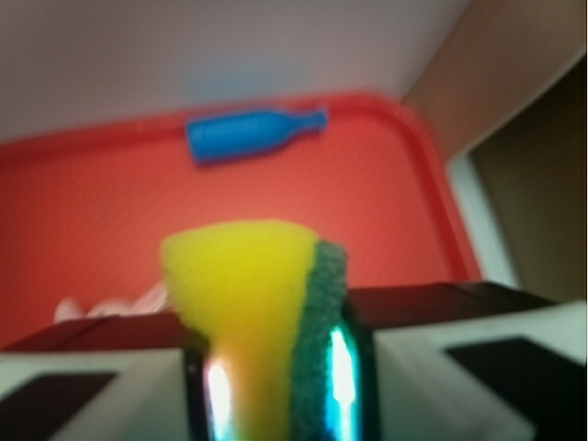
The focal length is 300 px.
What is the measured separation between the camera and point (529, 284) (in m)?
0.237

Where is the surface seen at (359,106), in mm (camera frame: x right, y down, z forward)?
(68, -101, 254)

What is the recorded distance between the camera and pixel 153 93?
0.751 ft

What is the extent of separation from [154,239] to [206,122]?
0.304 feet

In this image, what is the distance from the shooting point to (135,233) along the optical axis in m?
0.216

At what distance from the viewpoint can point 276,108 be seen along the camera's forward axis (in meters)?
0.240

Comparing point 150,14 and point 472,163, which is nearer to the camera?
point 150,14

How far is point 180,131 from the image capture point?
0.781 feet

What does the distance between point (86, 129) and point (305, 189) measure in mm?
178

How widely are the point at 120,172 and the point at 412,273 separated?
23.5 cm

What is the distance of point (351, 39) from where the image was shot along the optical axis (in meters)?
0.216

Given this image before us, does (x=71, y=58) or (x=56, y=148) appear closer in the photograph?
(x=71, y=58)

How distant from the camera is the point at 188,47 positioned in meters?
0.200

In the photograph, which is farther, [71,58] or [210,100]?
[210,100]

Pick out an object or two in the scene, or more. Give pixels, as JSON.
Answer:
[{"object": "green sponge", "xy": [252, 302]}]

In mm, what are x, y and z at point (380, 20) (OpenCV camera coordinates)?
(72, -145, 205)

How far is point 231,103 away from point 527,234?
0.266 meters

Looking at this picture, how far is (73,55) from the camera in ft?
0.606
